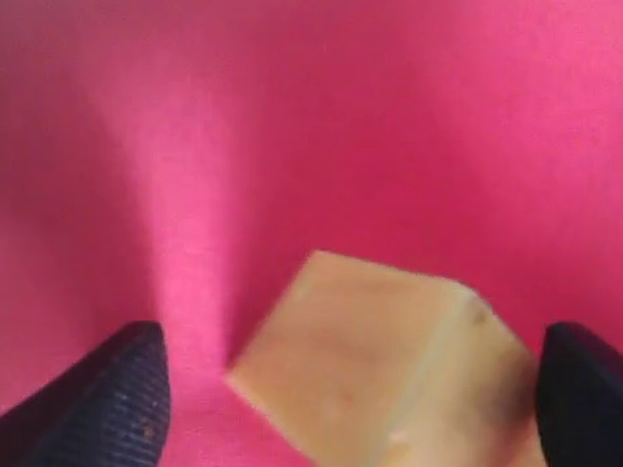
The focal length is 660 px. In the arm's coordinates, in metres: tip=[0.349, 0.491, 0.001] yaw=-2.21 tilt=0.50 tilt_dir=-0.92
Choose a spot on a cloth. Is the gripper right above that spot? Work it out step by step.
Cloth: pixel (491, 92)
Where the gripper would land: (359, 372)
Offset right in the picture ≈ 0.032 m
Offset up in the picture ≈ 0.059 m
Picture right, in the arm's axes = (cos(yaw), sin(yaw)) = (cos(-2.21), sin(-2.21)) = (-0.597, -0.803)
Picture up, in the arm's axes = (-sin(yaw), cos(yaw)) = (0.803, -0.597)
Move = offset right · picture right + offset up · picture up = 0.032 · (-0.597, -0.803) + 0.059 · (0.803, -0.597) = (0.028, -0.061) m
Target = tip + move = (0.349, 0.491) + (0.028, -0.061) = (0.377, 0.430) m
Length of the move = √(0.028² + (-0.061)²) = 0.067 m
Lined up (within 0.02 m)? 0.067 ≥ 0.02, so no
